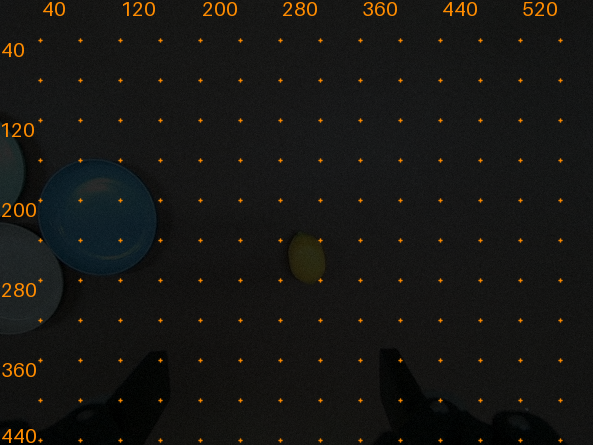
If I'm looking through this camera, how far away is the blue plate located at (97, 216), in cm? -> 61.6 cm.
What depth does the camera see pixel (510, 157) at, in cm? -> 61.5 cm.
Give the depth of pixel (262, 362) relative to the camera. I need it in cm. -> 66.4 cm.
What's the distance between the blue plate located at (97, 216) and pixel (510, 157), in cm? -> 72.2 cm.
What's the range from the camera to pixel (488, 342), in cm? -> 66.4 cm.
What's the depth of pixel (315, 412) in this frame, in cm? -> 68.0 cm.
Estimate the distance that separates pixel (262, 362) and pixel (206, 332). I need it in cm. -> 11.9 cm.
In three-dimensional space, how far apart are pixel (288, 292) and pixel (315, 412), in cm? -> 24.3 cm.
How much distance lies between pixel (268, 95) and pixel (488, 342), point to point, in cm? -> 59.8 cm.
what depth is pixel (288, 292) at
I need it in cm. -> 64.6 cm.
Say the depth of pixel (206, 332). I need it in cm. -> 65.5 cm.
